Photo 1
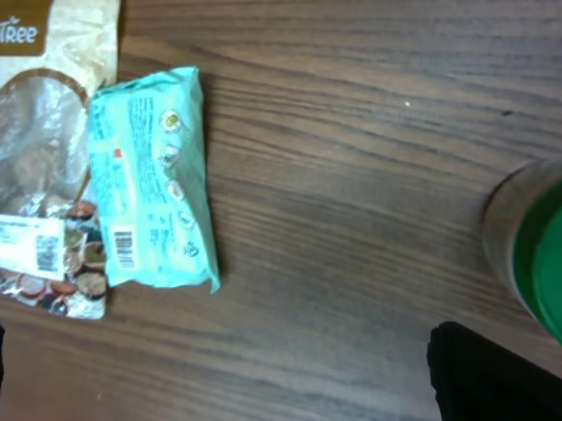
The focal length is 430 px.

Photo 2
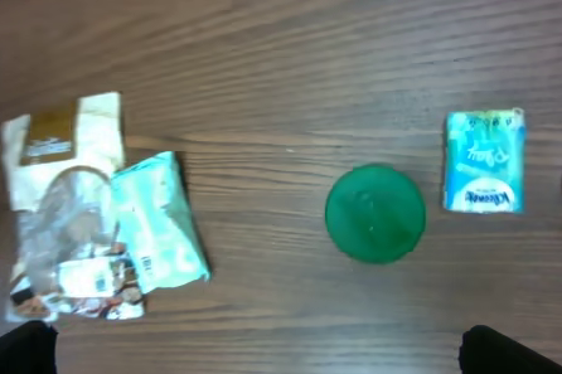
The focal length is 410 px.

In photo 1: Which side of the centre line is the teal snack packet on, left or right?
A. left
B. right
A. left
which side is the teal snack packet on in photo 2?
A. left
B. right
B. right
